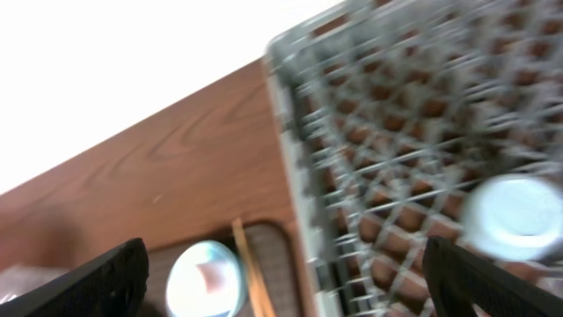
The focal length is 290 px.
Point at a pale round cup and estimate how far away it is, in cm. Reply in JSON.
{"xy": [513, 207], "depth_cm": 21.7}
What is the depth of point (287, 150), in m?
0.353
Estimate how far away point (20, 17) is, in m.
0.409
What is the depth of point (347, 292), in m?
0.347
